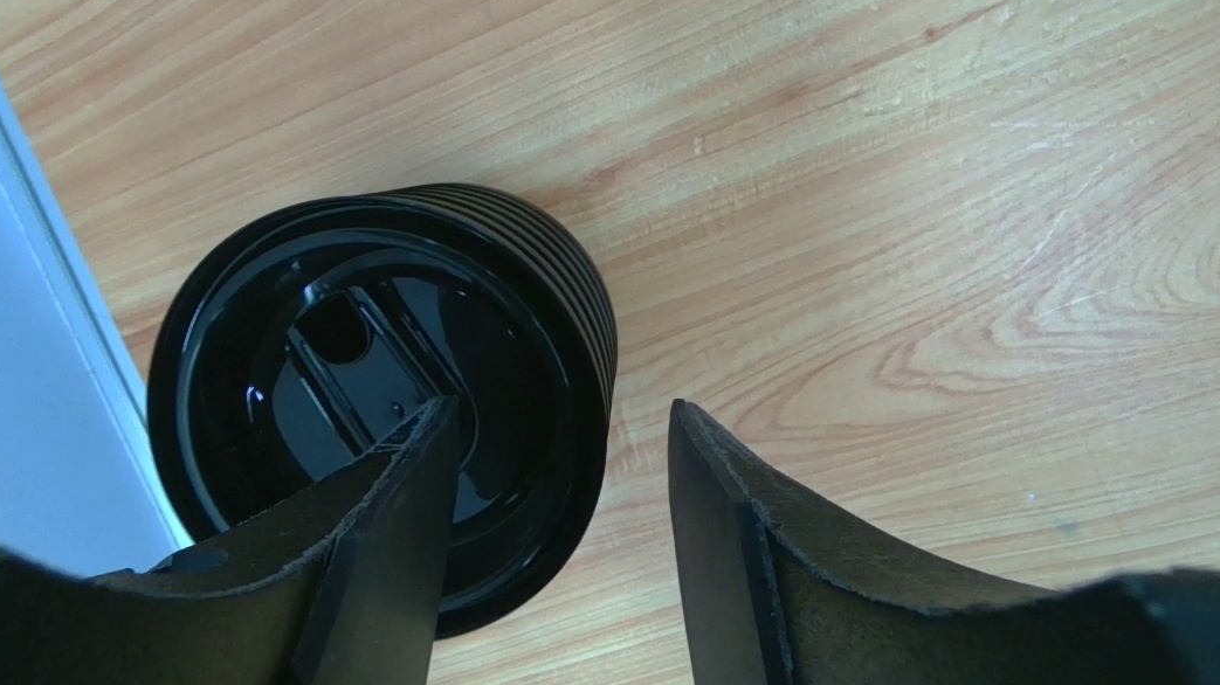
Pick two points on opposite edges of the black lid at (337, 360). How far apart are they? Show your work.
Real size ≈ 8.9 cm
Edge pixels: (177, 296), (604, 467)
Apparent size = √((604 − 177)² + (467 − 296)²) = 460 px
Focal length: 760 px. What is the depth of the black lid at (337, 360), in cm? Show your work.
Depth = focal length × real size ÷ apparent size = 760 × 8.9 ÷ 460 = 14.7 cm
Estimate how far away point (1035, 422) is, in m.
0.211
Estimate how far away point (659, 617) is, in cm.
24.1
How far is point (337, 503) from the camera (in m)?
0.093
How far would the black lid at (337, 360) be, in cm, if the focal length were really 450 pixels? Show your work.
Depth = focal length × real size ÷ apparent size = 450 × 8.9 ÷ 460 = 8.7 cm
